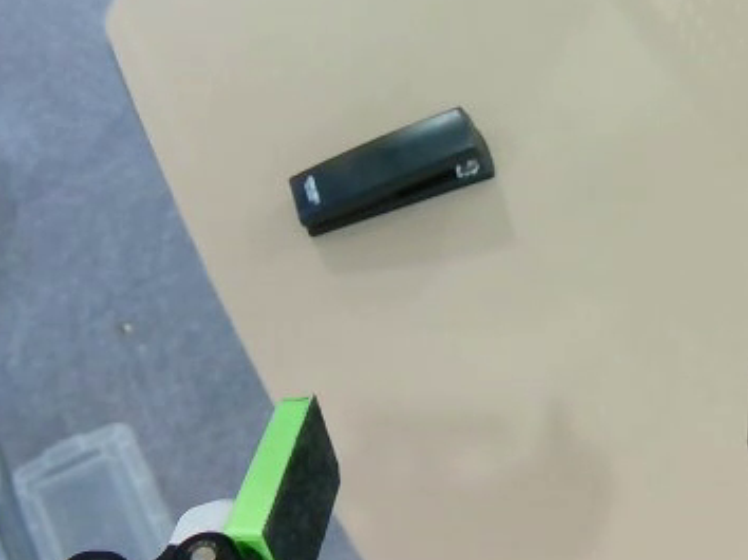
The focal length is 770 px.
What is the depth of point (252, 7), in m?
0.52
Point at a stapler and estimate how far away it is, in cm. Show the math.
Pixel: (396, 172)
Edge pixels: (295, 202), (483, 139)
Span in pixels = √((483 − 295)² + (202 − 139)²) = 198 px
Physical span ≈ 11.5 cm
Distance from the camera = focal length × physical span ÷ span in pixels = 770 × 11.5 ÷ 198 = 44.7 cm
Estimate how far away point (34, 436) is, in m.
1.31
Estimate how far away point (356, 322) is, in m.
0.45
